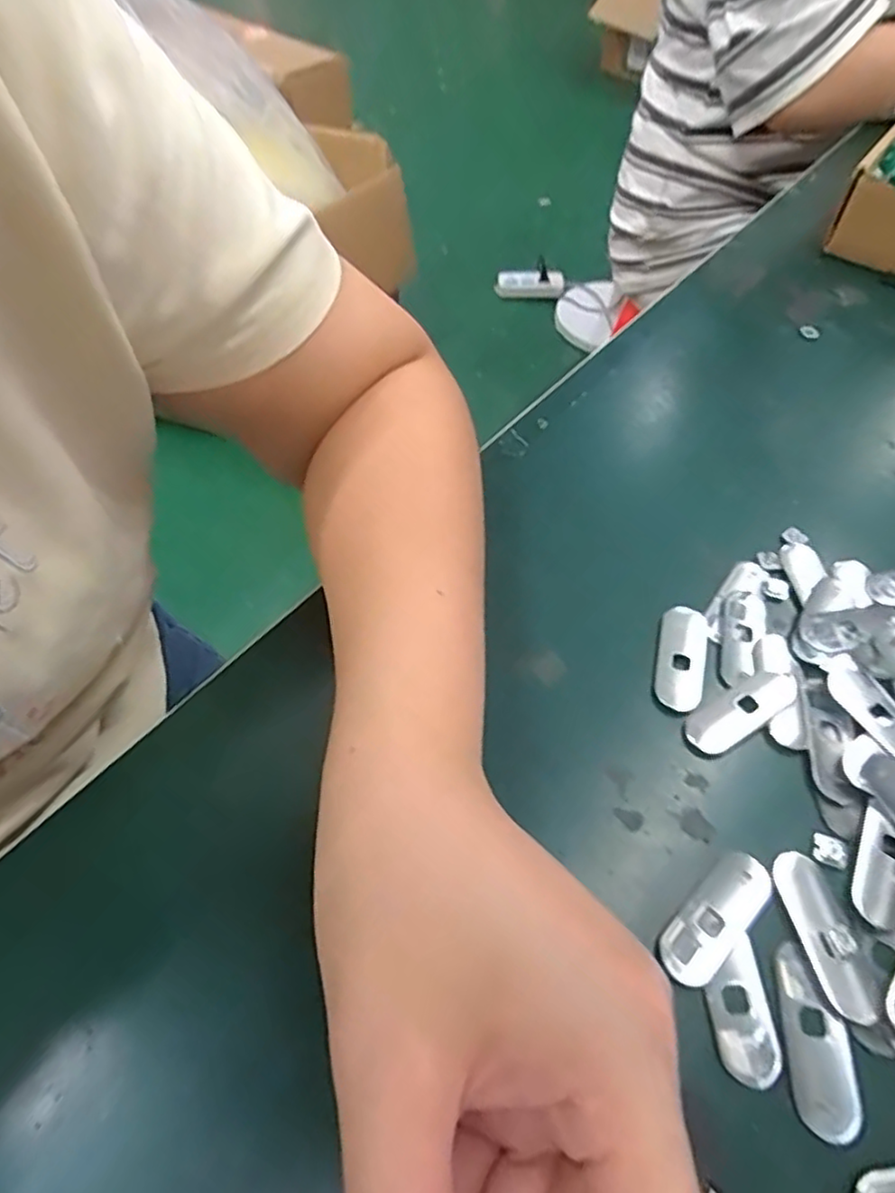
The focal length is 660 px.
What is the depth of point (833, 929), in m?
0.218
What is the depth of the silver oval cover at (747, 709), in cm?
26.6
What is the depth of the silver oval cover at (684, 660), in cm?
28.1
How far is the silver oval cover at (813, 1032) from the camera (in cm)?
20.4
